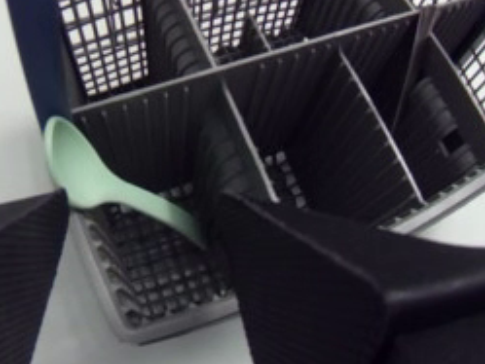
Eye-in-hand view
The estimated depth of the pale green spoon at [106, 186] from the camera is 5.3 inches.
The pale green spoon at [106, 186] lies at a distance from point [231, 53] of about 5.8 inches.
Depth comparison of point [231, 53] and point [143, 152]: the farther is point [231, 53].
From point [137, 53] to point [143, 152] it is 2.9 inches.
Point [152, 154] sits 7.2 inches from the camera.
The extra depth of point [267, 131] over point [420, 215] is 2.7 inches.
